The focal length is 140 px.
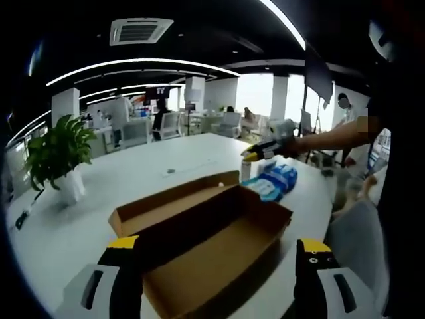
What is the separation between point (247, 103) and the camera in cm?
455.6

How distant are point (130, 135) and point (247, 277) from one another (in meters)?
2.15

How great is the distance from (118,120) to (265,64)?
4077 millimetres

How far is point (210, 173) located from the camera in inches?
23.45

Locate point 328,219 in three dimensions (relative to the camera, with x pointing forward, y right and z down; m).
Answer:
(0.351, 0.365, 0.145)

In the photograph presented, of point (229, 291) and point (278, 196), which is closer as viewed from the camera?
point (229, 291)

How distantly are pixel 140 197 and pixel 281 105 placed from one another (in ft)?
15.17

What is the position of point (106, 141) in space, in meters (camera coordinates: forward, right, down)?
(2.404, -2.653, -0.797)

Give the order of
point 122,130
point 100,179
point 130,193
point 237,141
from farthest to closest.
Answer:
point 122,130, point 237,141, point 100,179, point 130,193

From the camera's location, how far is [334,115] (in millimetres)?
2602

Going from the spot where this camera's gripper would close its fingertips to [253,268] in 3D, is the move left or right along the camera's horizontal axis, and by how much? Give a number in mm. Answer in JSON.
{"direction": "right", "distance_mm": 70}

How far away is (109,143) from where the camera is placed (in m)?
2.67

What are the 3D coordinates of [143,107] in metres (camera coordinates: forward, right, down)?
(4.893, -3.315, -2.936)

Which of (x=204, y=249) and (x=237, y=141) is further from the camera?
(x=237, y=141)

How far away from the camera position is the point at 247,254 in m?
0.27

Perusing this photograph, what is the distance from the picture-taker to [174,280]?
19.8 centimetres

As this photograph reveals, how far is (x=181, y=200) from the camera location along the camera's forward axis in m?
0.36

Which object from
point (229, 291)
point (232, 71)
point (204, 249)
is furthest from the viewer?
point (232, 71)

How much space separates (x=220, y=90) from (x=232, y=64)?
156.9cm

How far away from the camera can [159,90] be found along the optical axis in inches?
99.51

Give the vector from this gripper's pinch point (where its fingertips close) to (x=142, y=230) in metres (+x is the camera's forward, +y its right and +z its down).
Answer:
(0.077, -0.130, 0.043)

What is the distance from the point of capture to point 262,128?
434.8 centimetres

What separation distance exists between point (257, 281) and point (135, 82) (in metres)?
7.05

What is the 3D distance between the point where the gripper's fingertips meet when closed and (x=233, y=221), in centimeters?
24.4

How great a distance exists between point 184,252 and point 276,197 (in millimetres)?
311

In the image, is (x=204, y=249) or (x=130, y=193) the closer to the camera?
(x=204, y=249)

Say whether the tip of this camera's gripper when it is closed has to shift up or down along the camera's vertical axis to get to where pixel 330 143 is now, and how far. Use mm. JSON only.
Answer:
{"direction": "up", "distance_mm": 150}
